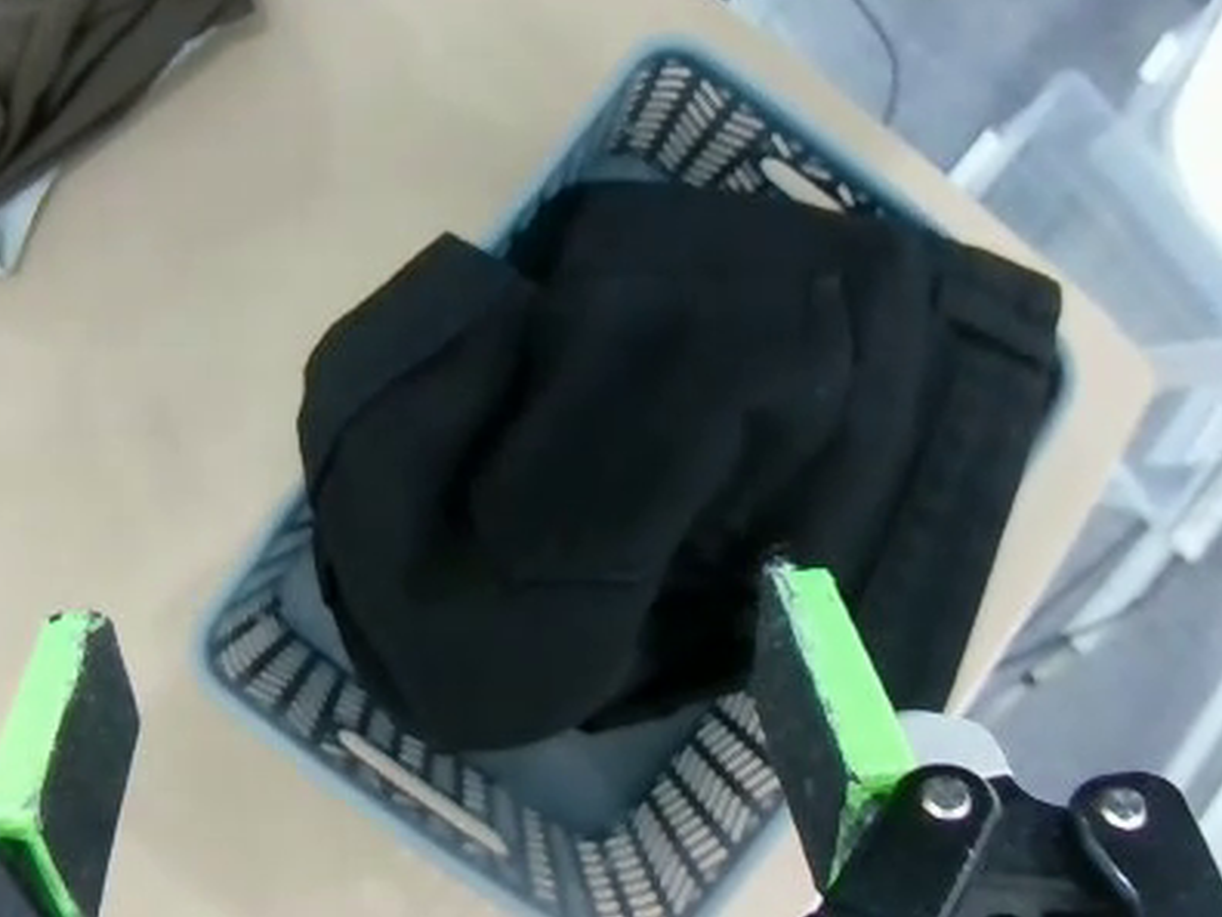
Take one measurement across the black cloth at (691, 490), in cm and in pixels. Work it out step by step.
Physical span ≈ 19.5 cm
Edge pixels: (662, 187), (712, 694)
Apparent span = √((712 - 662)² + (694 - 187)²) = 509 px
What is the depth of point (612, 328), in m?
0.37
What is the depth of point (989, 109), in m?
1.48
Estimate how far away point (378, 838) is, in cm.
50.0
